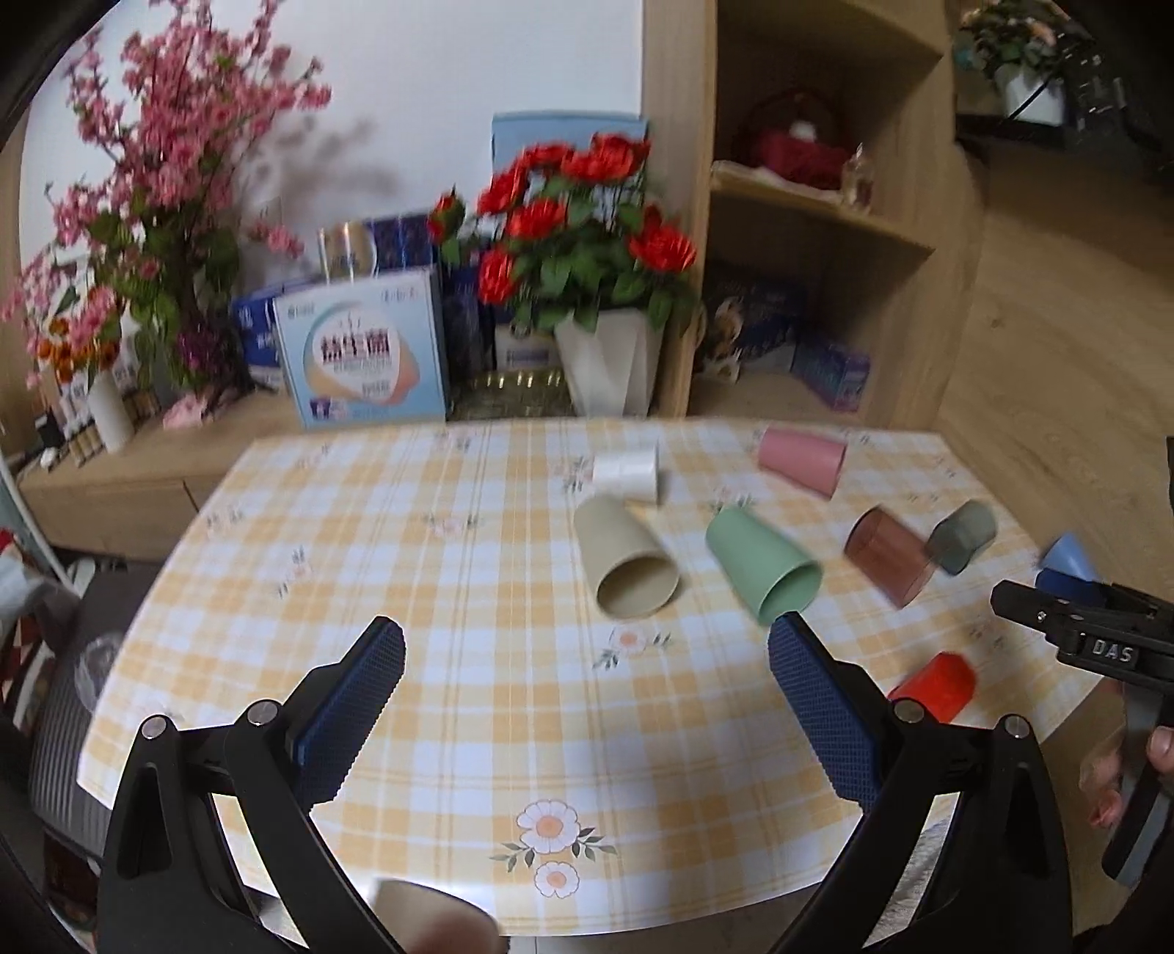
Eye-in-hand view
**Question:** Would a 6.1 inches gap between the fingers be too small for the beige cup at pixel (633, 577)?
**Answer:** No.

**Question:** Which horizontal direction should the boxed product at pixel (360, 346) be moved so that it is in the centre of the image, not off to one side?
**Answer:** right

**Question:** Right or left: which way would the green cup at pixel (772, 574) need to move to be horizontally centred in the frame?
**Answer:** left

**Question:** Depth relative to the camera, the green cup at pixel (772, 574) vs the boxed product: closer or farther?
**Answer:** closer

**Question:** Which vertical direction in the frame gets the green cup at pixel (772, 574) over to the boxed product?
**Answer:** up

